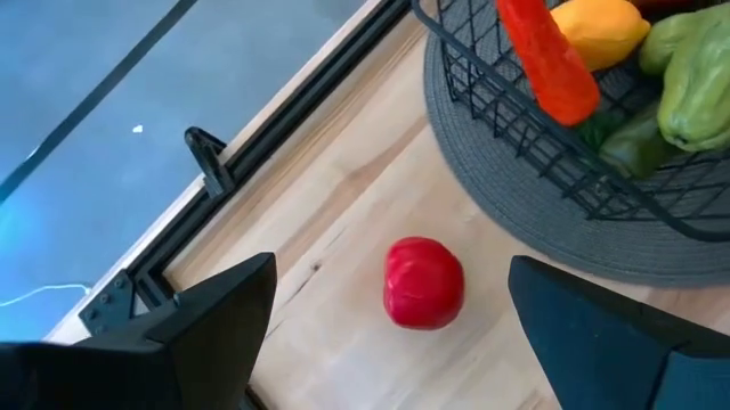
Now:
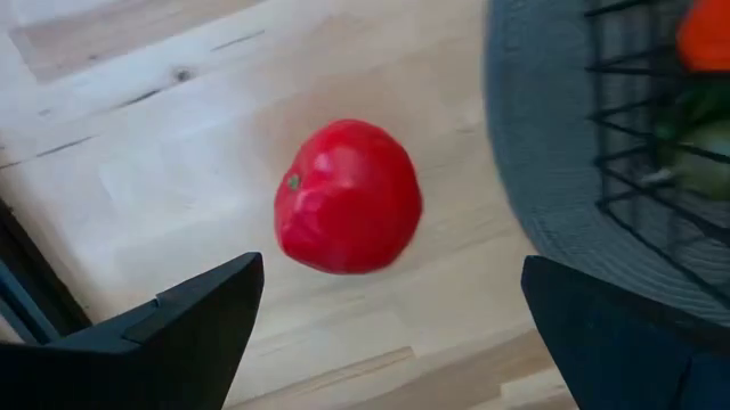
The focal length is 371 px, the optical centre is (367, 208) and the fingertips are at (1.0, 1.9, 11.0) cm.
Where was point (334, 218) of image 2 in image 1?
[410, 283]
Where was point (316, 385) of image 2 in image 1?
out of view
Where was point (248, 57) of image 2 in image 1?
[342, 243]
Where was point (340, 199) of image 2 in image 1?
[408, 273]
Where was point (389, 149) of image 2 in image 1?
[427, 242]
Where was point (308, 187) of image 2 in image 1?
[390, 276]
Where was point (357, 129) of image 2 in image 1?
[405, 240]
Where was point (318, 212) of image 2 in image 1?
[399, 283]
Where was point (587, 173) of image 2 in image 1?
[564, 204]
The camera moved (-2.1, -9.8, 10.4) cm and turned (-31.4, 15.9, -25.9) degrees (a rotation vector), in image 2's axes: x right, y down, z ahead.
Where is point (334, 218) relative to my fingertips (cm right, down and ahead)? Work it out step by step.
In image 1: (410, 283)
Lens distortion: small
With the camera's turn undone = (410, 283) rotated by (31.4, -15.9, 25.9) degrees = (316, 66)
Parallax in y = 66 − 218 = -152 px
Pixels from centre = 66 − 208 = -142 px
Depth = (focal length × move down − pixels from centre × move ahead) ÷ parallax = (371 × (-9.8) − (-142) × 10.4) ÷ (-152) = (-3635.8 − (-1476.8)) ÷ (-152) = -2159 ÷ (-152) = 14.2 cm
Right of the camera = (x − centre x) × depth ÷ focal length = (334 − 367) × 14.2 ÷ 371 = -1.3 cm
Down from the camera = (y − centre y) × depth ÷ focal length = (218 − 208) × 14.2 ÷ 371 = 0.4 cm
From the fingertips = (right, down, depth) − fingertips = (-1.3, 0.4, 14.2) − (1.0, 1.9, 11.0) = (-2.3, -1.5, 3.2) cm
Between the fingers? no
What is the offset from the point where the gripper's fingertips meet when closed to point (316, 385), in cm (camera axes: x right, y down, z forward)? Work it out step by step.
In image 1: out of view, so can't triangulate
Depth by eye ≈ 24.9 cm
Right of the camera = (x − centre x) × depth ÷ focal length = (316 − 367) × 24.9 ÷ 371 = -3.4 cm
Down from the camera = (y − centre y) × depth ÷ focal length = (385 − 208) × 24.9 ÷ 371 = 11.9 cm
From the fingertips = (right, down, depth) − fingertips = (-3.4, 11.9, 24.9) − (1.0, 1.9, 11.0) = (-4.4, 10.0, 13.9) cm
Between the fingers? no
